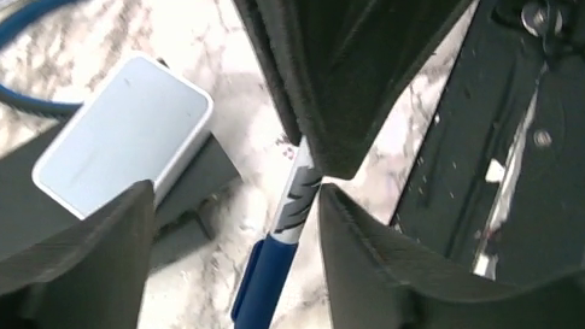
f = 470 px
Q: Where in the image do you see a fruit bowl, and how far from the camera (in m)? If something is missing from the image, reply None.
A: None
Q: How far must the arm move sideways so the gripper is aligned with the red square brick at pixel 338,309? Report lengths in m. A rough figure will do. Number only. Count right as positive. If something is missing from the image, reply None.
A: None
